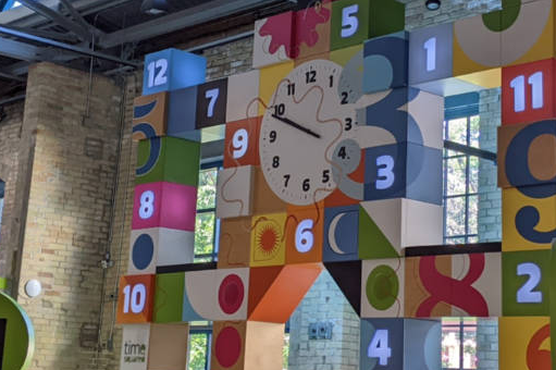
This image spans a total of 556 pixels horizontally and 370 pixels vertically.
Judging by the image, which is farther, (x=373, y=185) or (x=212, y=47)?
(x=212, y=47)

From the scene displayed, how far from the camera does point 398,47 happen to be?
21.8 feet

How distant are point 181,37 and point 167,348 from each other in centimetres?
597

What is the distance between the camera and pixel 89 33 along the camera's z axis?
506 inches

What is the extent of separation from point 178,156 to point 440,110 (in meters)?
2.82

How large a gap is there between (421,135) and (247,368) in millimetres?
2422

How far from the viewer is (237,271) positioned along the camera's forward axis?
7618 millimetres

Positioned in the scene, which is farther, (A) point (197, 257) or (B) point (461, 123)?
(A) point (197, 257)

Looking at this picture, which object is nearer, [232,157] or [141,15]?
[232,157]

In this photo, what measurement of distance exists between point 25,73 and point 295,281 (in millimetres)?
8742

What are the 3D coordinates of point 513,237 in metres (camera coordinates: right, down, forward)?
(1.51, 0.34, 5.80)

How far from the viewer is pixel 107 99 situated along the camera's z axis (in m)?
13.9

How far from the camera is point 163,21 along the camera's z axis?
476 inches

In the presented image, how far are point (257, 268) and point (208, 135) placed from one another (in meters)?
1.58

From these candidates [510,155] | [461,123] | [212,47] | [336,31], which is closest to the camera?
[510,155]

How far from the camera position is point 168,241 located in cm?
842

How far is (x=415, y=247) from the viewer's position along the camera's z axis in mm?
6403

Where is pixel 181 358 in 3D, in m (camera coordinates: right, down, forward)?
(-0.86, 1.55, 8.18)

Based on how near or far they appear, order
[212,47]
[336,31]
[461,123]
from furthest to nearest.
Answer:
[212,47], [461,123], [336,31]

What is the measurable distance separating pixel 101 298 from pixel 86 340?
0.62 m

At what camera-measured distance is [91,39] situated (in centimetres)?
1291

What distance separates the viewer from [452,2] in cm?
969

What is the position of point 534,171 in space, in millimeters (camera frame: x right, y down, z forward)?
(1641, -87, 5748)
